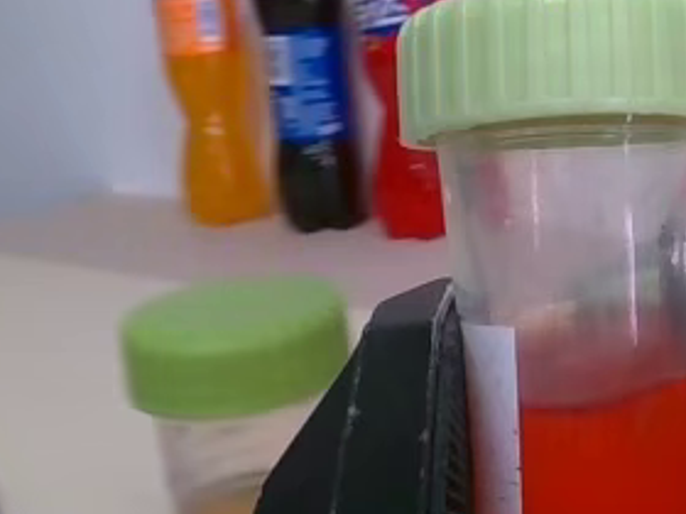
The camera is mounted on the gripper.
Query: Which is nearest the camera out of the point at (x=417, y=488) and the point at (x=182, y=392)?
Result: the point at (x=417, y=488)
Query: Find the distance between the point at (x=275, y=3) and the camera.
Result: 70.6 cm
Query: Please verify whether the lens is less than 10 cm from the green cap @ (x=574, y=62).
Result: yes
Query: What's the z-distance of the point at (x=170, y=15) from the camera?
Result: 76.0 cm
